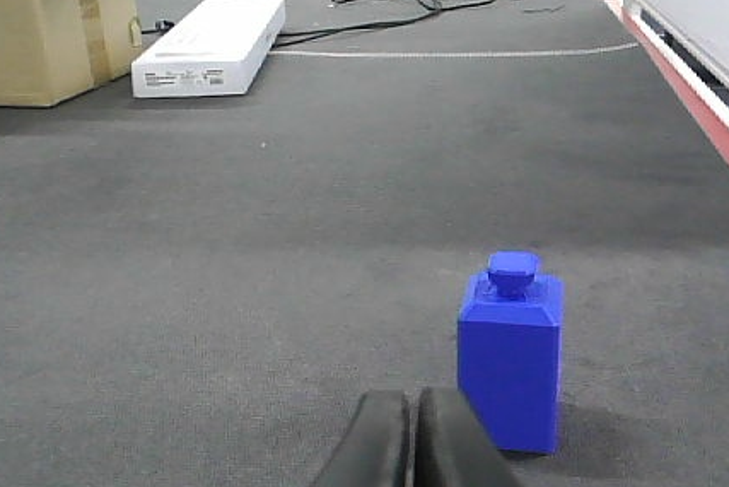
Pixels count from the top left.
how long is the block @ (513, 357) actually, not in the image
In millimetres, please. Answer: 94 millimetres, roughly.
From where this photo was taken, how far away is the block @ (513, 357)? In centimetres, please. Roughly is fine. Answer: 38 centimetres from the camera.
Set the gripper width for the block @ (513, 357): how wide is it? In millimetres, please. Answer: It's about 46 millimetres across.
